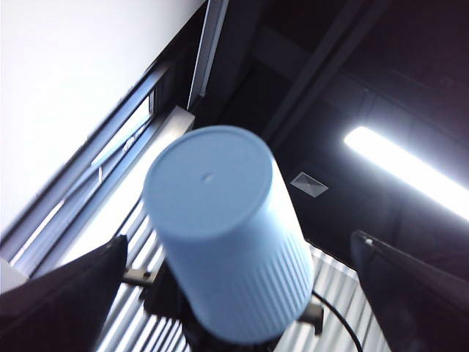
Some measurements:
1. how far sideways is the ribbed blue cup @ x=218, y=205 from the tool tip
left: 0.9 cm
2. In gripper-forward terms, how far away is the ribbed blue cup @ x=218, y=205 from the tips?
0.7 cm
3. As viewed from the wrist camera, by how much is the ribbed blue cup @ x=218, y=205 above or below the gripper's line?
up: 1.3 cm
